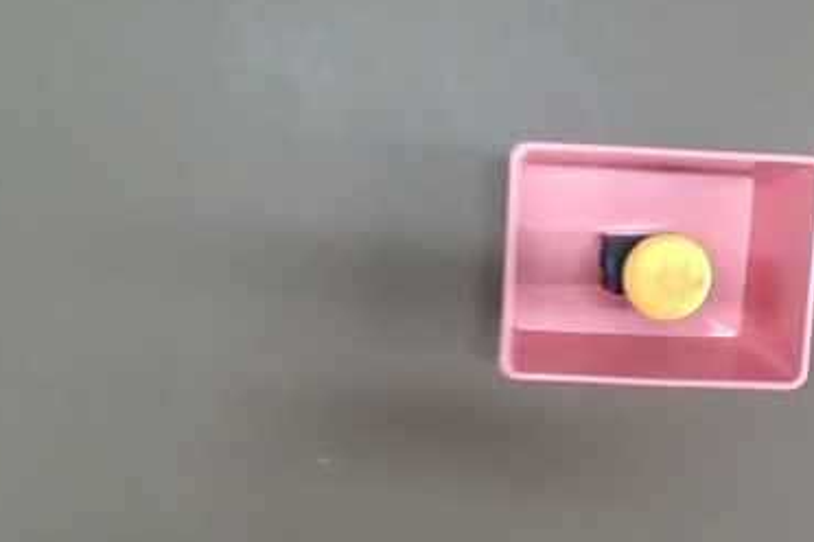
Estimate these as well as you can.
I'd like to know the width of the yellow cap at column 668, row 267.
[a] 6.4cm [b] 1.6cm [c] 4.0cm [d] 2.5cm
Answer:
c
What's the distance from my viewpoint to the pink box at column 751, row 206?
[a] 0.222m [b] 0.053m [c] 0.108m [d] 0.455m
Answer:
d
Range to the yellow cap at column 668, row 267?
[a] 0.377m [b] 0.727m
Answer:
a
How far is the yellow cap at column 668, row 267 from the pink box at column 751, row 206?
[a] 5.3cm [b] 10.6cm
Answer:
b
